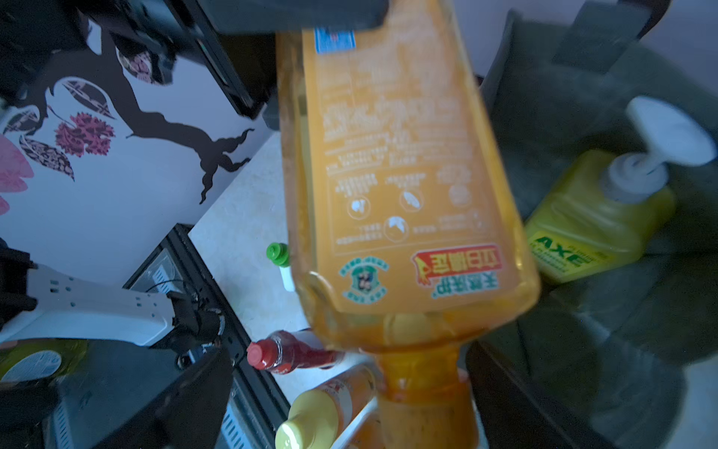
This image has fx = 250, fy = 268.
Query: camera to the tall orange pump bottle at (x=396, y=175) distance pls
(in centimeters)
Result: 8.6
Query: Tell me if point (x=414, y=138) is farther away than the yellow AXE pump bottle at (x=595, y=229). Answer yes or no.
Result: no
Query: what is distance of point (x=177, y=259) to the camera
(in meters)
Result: 0.656
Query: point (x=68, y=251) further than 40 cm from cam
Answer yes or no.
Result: yes
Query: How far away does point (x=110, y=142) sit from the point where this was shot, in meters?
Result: 0.513
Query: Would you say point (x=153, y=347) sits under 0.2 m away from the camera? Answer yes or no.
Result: no
